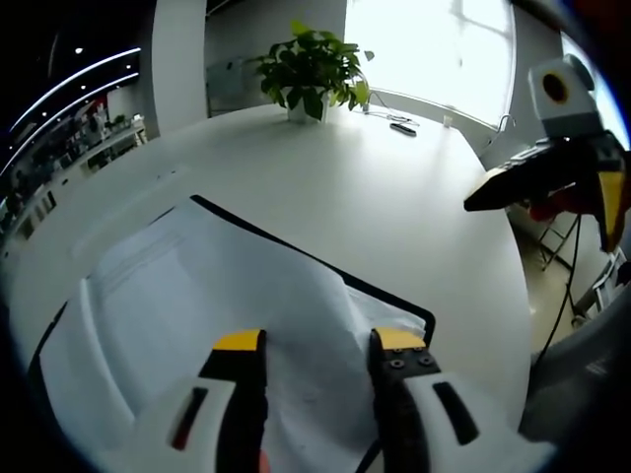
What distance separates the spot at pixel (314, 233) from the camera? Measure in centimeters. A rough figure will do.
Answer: Somewhere near 21 centimeters.
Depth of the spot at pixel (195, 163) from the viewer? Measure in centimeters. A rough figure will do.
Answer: The depth is 35 centimeters.
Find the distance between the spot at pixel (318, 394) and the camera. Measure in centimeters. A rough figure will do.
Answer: It's roughly 9 centimeters from the lens.
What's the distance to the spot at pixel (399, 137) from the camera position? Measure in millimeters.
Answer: It's roughly 555 millimeters from the lens.
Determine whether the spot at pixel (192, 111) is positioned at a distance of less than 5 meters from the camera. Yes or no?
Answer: Yes.
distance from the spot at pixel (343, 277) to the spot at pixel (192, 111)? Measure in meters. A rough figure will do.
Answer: Roughly 2.93 meters.
